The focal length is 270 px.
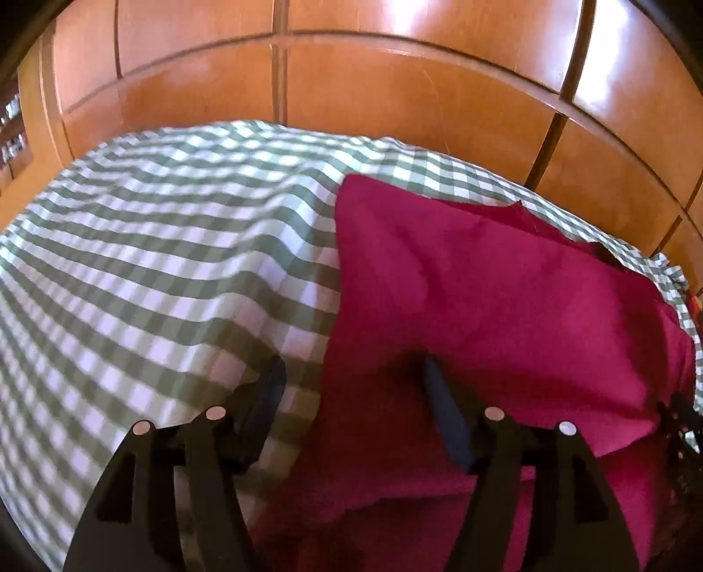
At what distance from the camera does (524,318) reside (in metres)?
0.128

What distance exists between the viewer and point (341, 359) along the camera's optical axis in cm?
11.8

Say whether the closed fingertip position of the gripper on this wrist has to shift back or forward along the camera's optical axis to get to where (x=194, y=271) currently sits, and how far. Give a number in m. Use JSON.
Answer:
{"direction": "forward", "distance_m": 0.023}

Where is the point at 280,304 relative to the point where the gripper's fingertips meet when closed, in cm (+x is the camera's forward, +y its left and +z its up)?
(0.8, 3.6, 3.0)

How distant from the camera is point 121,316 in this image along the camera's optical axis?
128mm

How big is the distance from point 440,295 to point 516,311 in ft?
0.152

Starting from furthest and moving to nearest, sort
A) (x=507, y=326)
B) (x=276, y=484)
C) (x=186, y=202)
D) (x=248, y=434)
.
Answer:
1. (x=186, y=202)
2. (x=507, y=326)
3. (x=276, y=484)
4. (x=248, y=434)

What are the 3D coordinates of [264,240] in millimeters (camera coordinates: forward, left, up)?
(148, 49, 31)

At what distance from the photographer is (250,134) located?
0.275 metres

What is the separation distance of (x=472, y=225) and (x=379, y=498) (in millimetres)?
157

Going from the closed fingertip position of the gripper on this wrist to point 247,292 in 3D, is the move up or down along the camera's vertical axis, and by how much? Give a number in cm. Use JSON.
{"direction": "up", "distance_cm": 3.6}

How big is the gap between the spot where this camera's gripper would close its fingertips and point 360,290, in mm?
37

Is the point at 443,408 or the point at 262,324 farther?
the point at 262,324

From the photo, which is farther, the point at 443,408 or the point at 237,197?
the point at 237,197

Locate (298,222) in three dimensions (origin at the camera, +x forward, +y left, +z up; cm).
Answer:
(16.7, 3.3, 4.6)

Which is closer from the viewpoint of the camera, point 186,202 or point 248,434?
point 248,434

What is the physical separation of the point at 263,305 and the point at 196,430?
0.246ft

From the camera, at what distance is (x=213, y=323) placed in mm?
113

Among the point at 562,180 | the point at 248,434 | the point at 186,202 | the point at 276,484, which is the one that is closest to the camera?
the point at 248,434

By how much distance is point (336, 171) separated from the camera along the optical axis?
215 millimetres

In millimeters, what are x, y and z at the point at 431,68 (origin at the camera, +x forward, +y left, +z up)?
(242, -102, 284)

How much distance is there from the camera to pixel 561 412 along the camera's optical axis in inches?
3.98

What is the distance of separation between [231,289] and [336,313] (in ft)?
0.184

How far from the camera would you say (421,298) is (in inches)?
5.29

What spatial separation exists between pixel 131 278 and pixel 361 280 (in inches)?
6.41

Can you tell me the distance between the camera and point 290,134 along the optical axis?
280 mm

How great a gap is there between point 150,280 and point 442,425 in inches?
7.41
